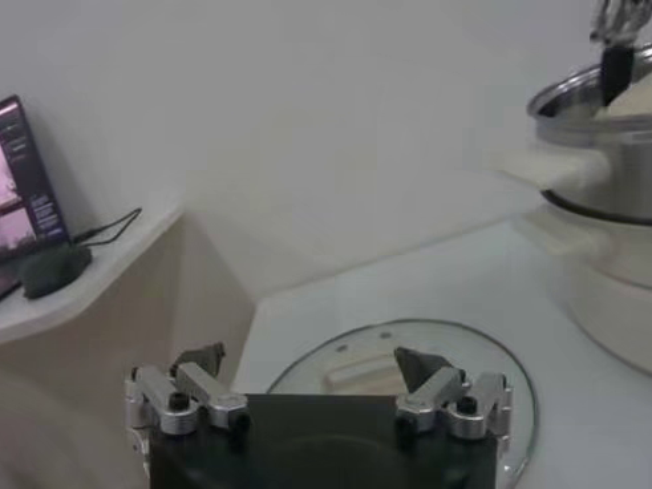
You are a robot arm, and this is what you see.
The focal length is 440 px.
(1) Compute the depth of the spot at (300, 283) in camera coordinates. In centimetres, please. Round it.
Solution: 75 cm
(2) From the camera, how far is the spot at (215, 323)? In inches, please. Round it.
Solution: 31 in
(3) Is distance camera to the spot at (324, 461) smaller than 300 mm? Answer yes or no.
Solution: yes
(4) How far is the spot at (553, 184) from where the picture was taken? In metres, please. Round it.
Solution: 0.32 m
